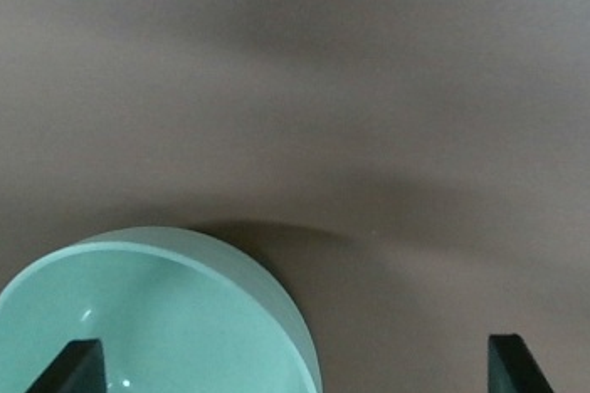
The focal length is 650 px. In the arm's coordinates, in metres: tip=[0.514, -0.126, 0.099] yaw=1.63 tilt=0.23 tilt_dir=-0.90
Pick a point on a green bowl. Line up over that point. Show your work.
Green bowl: pixel (212, 366)
Where the gripper would land: (360, 193)
Gap right in the image ≈ -0.065 m
Gap up in the image ≈ -0.082 m
Image right, in the arm's axes = (cos(yaw), sin(yaw)) = (cos(1.63), sin(1.63)) = (-0.059, 0.998)
Image up, in the arm's axes = (-sin(yaw), cos(yaw)) = (-0.998, -0.059)
Move = gap right · image right + gap up · image up = -0.065 · (-0.059, 0.998) + (-0.082) · (-0.998, -0.059) = (0.086, -0.060) m
Target = tip + move = (0.514, -0.126) + (0.086, -0.060) = (0.600, -0.186) m
Length of the move = √(0.086² + (-0.060)²) = 0.105 m
Lined up already (within 0.02 m)? 0.105 ≥ 0.02, so no
